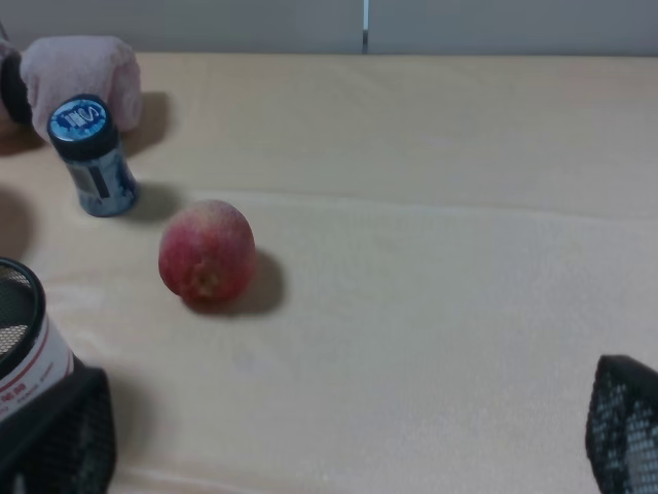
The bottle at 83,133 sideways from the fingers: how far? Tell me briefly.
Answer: I'd say 18.2 centimetres left.
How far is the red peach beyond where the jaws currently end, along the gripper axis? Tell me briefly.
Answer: Looks like 28.6 centimetres.
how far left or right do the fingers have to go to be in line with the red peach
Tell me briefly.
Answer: Should be 8.4 centimetres left.
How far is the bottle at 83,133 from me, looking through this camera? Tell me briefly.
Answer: The bottle at 83,133 sits about 46.1 centimetres away.
